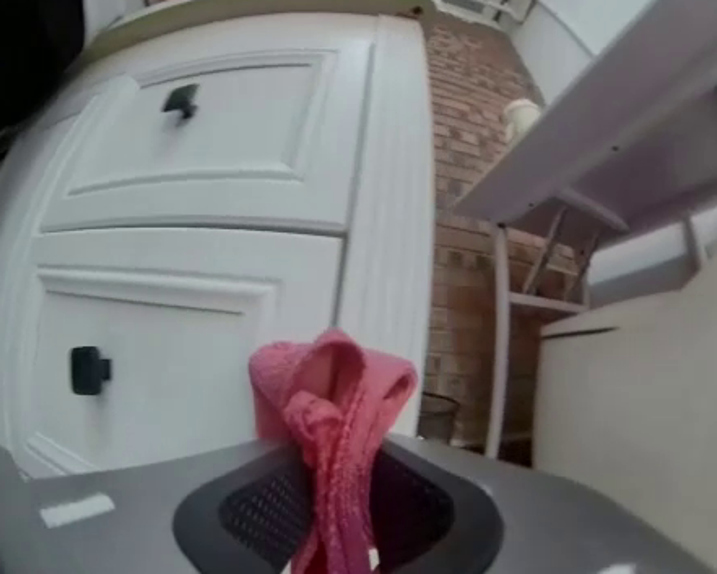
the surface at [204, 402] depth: 11 centimeters
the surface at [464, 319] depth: 66 centimeters
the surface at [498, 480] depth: 5 centimeters
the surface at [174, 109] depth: 15 centimeters
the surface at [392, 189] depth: 15 centimeters
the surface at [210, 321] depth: 12 centimeters
